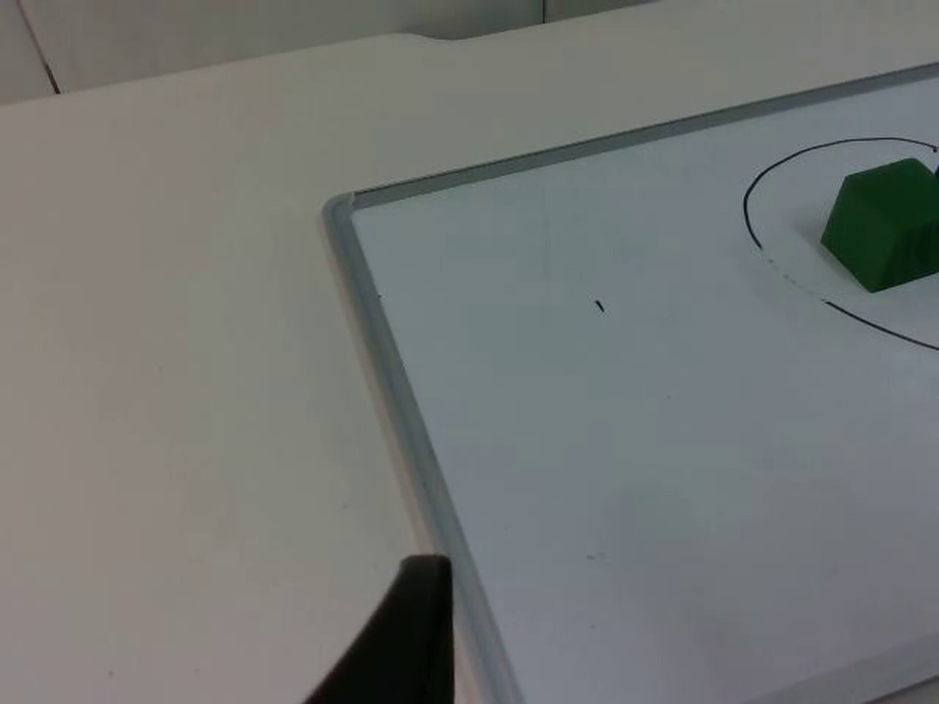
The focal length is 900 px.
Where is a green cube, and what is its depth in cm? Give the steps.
Location: (882, 233)
Endpoints: (869, 171), (900, 284)
Size in the image = sqrt((900 - 869)^2 + (284 - 171)^2) = 117 px
True size ≈ 6.7 cm
Depth = focal length * true size / size in the image = 900 * 6.7 / 117 = 51.5 cm
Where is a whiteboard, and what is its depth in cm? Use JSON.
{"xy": [669, 429], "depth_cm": 46.1}
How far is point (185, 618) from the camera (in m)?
0.401
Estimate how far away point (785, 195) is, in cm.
58.0
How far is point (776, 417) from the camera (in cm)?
46.4
